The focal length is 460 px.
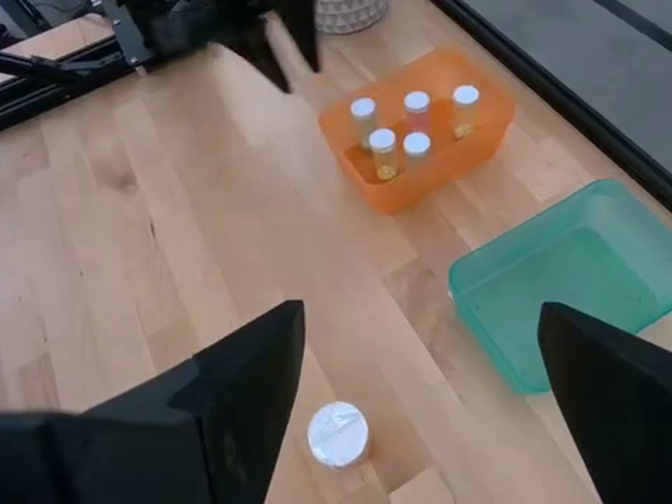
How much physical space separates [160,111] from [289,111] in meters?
0.19

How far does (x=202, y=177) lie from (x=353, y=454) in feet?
1.29

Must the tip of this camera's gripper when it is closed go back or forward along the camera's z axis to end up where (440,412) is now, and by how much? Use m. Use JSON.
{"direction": "forward", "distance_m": 0.288}

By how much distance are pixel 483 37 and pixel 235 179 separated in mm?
381

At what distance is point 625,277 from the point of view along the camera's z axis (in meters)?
0.42

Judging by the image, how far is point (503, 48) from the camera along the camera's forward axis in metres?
0.57

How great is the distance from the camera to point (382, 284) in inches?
18.35

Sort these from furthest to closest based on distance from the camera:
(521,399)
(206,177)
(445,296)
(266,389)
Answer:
(206,177)
(445,296)
(521,399)
(266,389)

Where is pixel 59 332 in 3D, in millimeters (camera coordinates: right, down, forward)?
(-293, 86, 513)

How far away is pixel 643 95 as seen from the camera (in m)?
1.58

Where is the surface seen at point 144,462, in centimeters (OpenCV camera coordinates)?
(-2.1, 2.3, 5.2)

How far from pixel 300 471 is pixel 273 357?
1.150 feet

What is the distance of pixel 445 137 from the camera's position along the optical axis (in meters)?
0.54

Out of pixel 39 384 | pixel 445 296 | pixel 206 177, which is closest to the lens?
pixel 445 296

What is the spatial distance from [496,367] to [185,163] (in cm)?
44.9

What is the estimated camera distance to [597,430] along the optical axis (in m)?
0.08

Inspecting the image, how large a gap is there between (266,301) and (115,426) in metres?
0.44

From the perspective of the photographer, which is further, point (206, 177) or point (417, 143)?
point (206, 177)

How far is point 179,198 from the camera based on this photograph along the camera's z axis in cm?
57.4

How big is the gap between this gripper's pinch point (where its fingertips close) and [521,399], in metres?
0.33

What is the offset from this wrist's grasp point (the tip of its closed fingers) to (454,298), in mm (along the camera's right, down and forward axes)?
(87, 24, 299)

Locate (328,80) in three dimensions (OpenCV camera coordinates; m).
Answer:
(-0.009, -0.236, 0.630)

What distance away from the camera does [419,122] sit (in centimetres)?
50.2

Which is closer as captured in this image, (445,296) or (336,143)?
(445,296)

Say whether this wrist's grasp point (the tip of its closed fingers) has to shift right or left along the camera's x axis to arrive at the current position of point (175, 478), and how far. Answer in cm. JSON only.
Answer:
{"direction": "left", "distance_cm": 4.1}

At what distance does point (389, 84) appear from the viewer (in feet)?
1.71

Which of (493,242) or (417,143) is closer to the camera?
(493,242)
